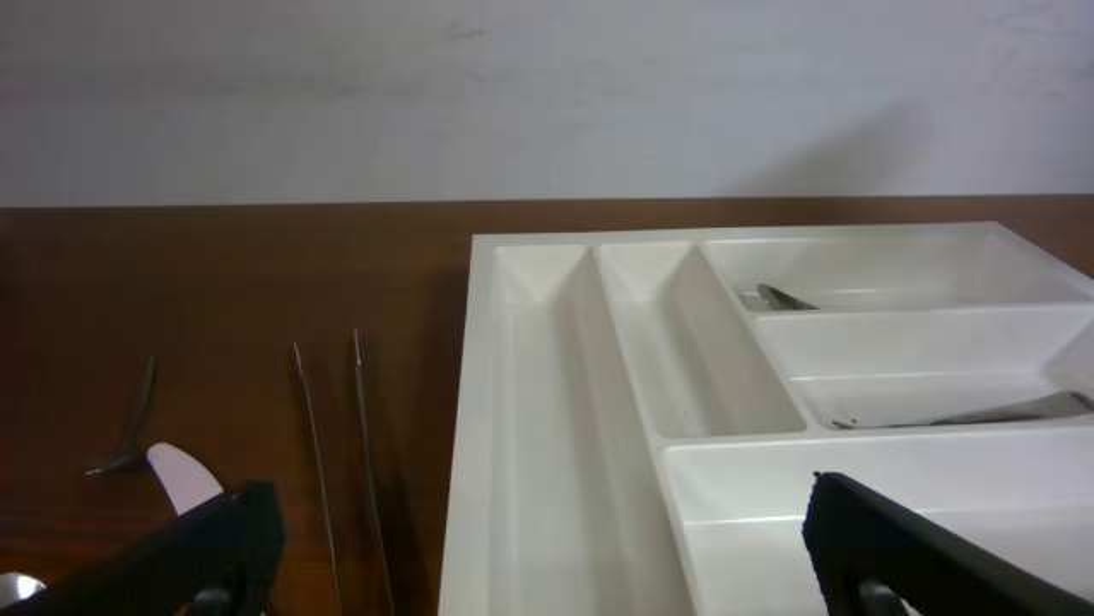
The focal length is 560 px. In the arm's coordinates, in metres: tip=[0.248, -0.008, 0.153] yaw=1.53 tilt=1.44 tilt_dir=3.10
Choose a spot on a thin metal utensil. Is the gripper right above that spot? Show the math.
Thin metal utensil: pixel (294, 341)
Going straight down, the gripper lands: below the picture
Error right in the picture ≈ -0.181 m
Error up in the picture ≈ 0.258 m
Picture right, in the arm's axes = (cos(yaw), sin(yaw)) = (cos(1.53), sin(1.53)) = (0.041, 0.999)
Picture up, in the arm's axes = (-sin(yaw), cos(yaw)) = (-0.999, 0.041)
Move = error right * picture right + error up * picture up = -0.181 * (0.041, 0.999) + 0.258 * (-0.999, 0.041) = (-0.265, -0.170) m
Target = tip + move = (0.248, -0.008) + (-0.265, -0.170) = (-0.017, -0.178) m
Length of the move = sqrt((-0.265)^2 + (-0.170)^2) = 0.315 m
Lined up (within 0.02 m)? 0.315 >= 0.02, so no
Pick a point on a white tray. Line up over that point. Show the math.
White tray: pixel (633, 438)
Going straight down, the gripper lands: below the picture
Error right in the picture ≈ 0.046 m
Error up in the picture ≈ 0.140 m
Picture right, in the arm's axes = (cos(yaw), sin(yaw)) = (cos(1.53), sin(1.53)) = (0.041, 0.999)
Picture up, in the arm's axes = (-sin(yaw), cos(yaw)) = (-0.999, 0.041)
Move = error right * picture right + error up * picture up = 0.046 * (0.041, 0.999) + 0.140 * (-0.999, 0.041) = (-0.138, 0.052) m
Target = tip + move = (0.248, -0.008) + (-0.138, 0.052) = (0.110, 0.044) m
Length of the move = sqrt((-0.138)^2 + 0.052^2) = 0.147 m
Lined up already (within 0.02 m)? 0.147 >= 0.02, so no
